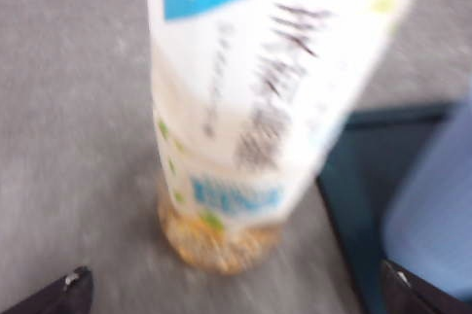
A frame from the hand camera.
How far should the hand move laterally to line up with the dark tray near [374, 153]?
Looks like 82 millimeters right.
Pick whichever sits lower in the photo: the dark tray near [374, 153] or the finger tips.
The finger tips are lower in the photo.
